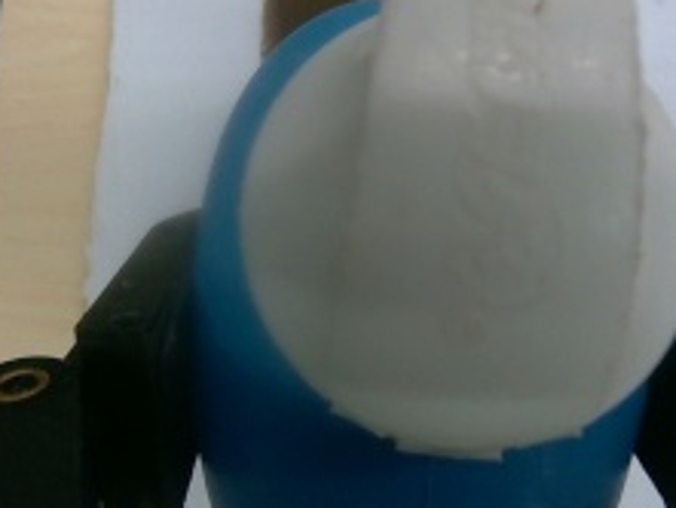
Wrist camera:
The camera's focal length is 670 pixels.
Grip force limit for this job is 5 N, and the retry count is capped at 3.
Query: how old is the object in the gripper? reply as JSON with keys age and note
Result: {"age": null, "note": "can't tell the object's age from a photo"}
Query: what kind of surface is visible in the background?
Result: There's a plain white surface, with a light wood-look surface along the left edge.
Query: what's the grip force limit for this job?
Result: The grip force limit is 5 N.
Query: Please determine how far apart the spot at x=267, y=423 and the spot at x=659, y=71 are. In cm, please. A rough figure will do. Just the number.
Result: 47
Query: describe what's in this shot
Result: A close-up of a blue bottle-like container with a large whitish lid, between black gripper parts, over a white and light wood-look background.
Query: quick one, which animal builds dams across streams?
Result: Beavers build dams across streams.
